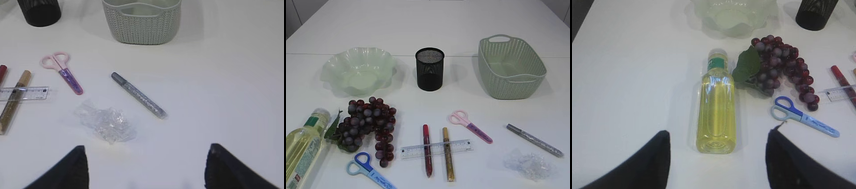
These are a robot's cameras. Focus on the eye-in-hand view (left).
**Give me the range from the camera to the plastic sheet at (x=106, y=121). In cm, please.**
I'd estimate 40.0 cm.

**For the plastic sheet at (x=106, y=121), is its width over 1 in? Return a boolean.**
true

